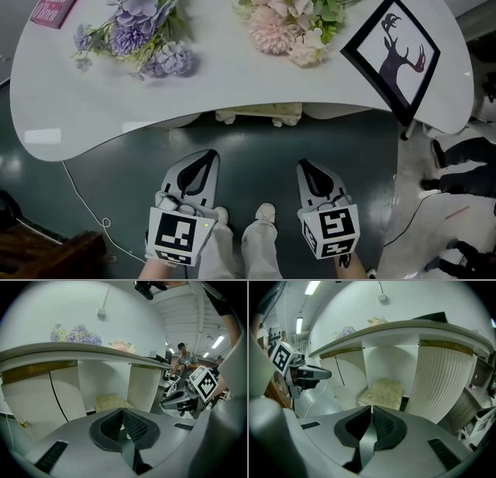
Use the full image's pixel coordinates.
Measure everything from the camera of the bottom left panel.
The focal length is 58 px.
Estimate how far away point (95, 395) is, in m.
0.674
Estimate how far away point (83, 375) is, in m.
0.542
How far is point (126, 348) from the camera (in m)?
0.221
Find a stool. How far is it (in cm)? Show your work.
Pixel: (111, 401)
Edge pixels: (94, 404), (125, 400)
Size in pixels = sqrt((125 - 94)^2 + (404 - 400)^2) = 31 px
Actual size: about 25.2 cm
Depth = focal length * actual size / size in pixels = 58 * 25.2 / 31 = 47.1 cm
